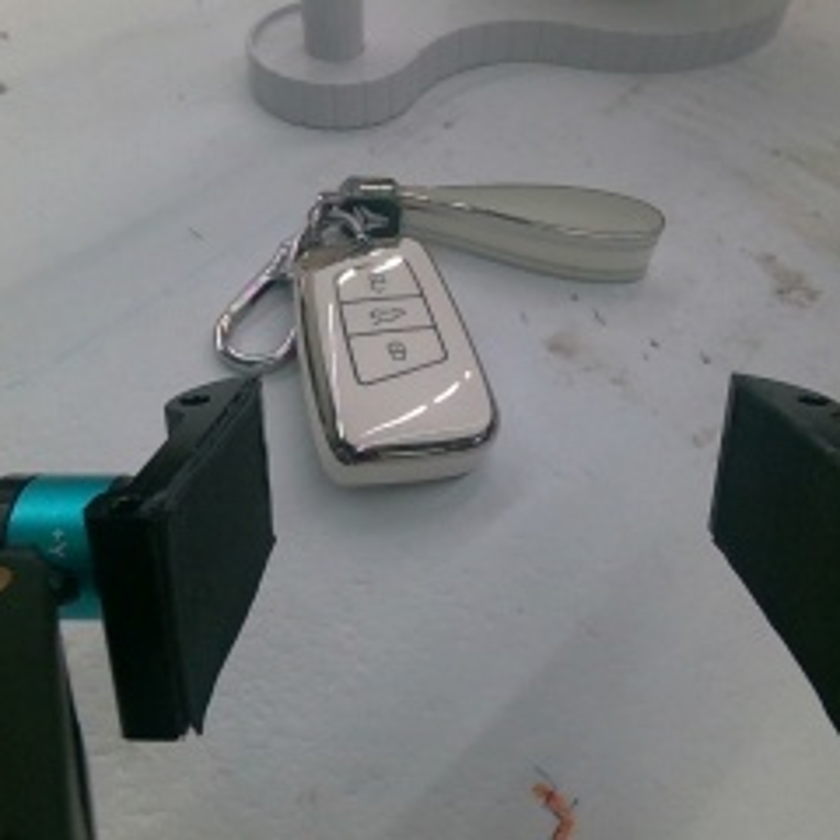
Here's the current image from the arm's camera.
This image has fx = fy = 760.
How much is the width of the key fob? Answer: approximately 3.9 cm
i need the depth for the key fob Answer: approximately 16.4 cm
